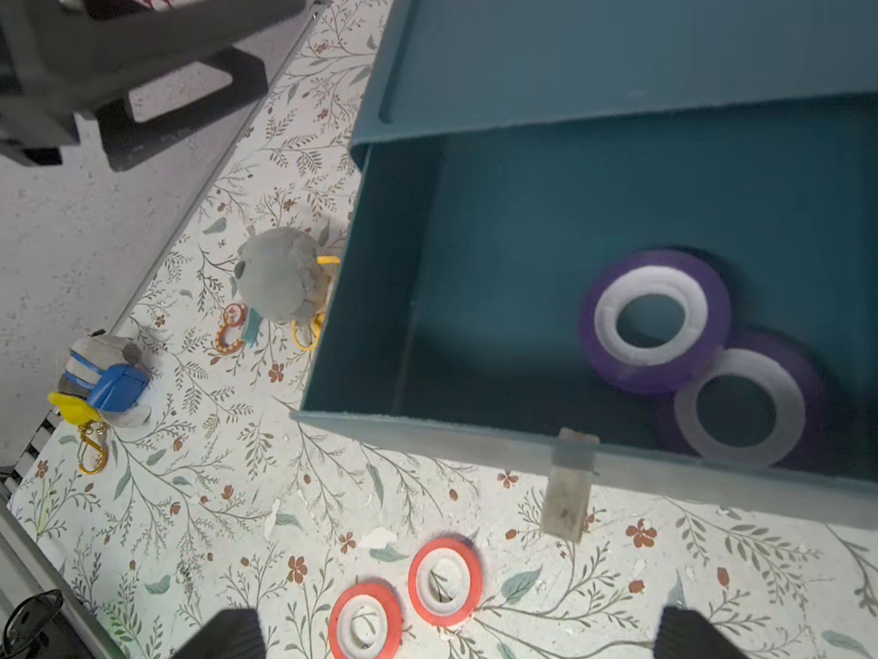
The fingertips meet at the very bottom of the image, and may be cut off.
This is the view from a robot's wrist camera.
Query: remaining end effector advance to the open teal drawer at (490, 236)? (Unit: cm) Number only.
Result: 17.1
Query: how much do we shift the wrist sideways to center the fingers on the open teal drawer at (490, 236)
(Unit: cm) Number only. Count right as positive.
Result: 1.4
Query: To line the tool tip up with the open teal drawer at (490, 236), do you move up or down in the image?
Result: up
